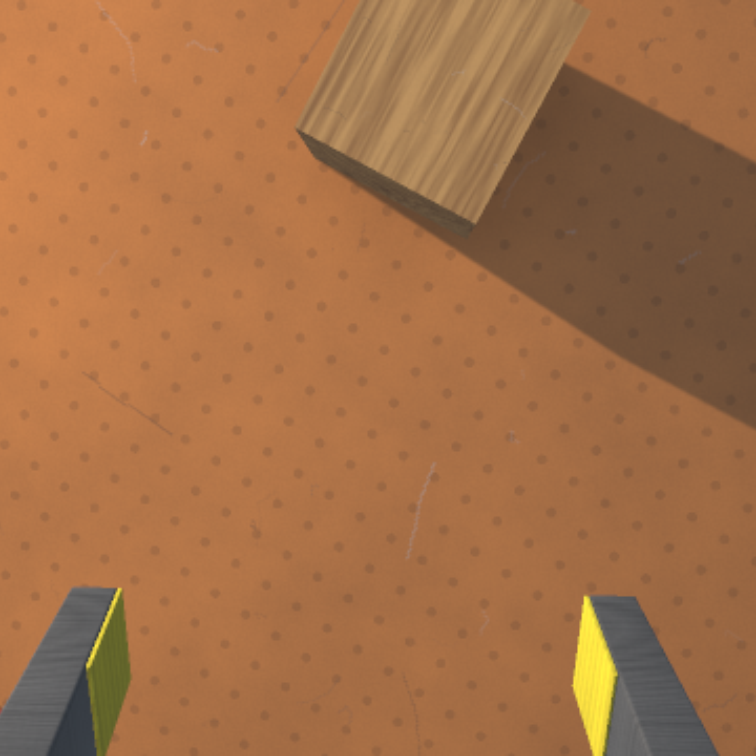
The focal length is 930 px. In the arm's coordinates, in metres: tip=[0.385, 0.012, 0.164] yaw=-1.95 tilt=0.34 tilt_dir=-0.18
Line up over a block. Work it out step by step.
Block: pixel (437, 97)
Where the gripper would land: (379, 513)
Offset right in the picture ≈ 0.014 m
Offset up in the picture ≈ 0.113 m
Picture right, in the arm's axes = (cos(yaw), sin(yaw)) = (cos(-1.95), sin(-1.95)) = (-0.370, -0.929)
Picture up, in the arm's axes = (-sin(yaw), cos(yaw)) = (0.929, -0.370)
Move = offset right * picture right + offset up * picture up = 0.014 * (-0.370, -0.929) + 0.113 * (0.929, -0.370) = (0.100, -0.055) m
Target = tip + move = (0.385, 0.012) + (0.100, -0.055) = (0.485, -0.043) m
Length of the move = sqrt(0.100^2 + (-0.055)^2) = 0.114 m
Lined up already (within 0.02 m)? 0.114 >= 0.02, so no
